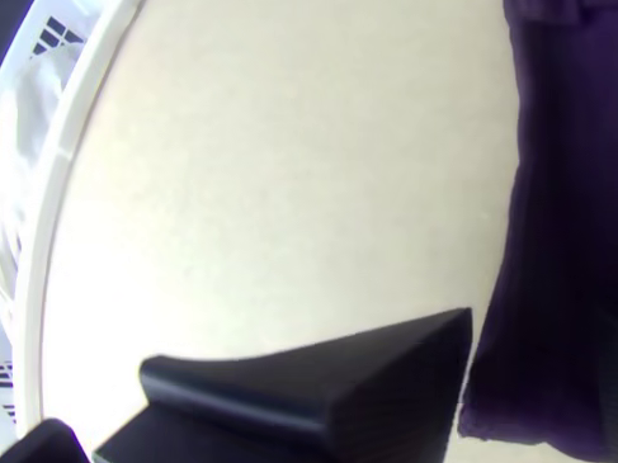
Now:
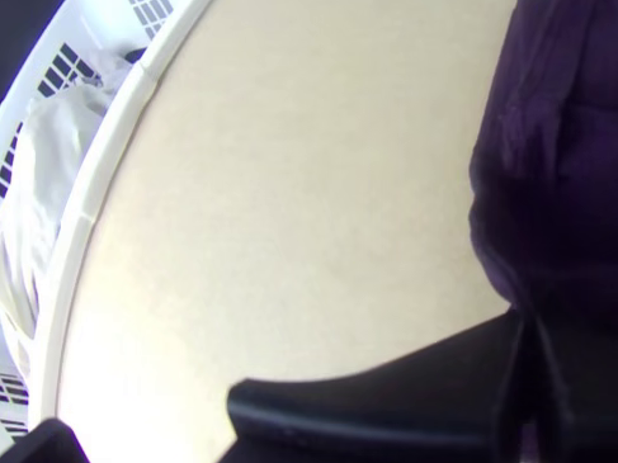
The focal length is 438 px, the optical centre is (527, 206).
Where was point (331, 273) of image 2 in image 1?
[317, 150]
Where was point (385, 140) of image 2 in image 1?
[377, 6]
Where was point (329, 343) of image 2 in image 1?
[315, 232]
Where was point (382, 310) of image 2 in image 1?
[377, 184]
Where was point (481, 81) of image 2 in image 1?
out of view
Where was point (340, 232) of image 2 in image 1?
[328, 105]
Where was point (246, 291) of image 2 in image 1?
[223, 188]
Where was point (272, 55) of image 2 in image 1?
out of view
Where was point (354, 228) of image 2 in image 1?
[344, 98]
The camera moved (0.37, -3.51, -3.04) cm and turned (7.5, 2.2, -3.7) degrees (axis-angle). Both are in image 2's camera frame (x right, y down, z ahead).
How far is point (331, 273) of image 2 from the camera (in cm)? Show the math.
In image 1: (317, 150)
Lens distortion: too large to triangulate
Depth by eye ≈ 17.4 cm
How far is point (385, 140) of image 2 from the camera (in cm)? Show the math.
In image 1: (377, 6)
Lens distortion: too large to triangulate
Depth by eye ≈ 20.2 cm
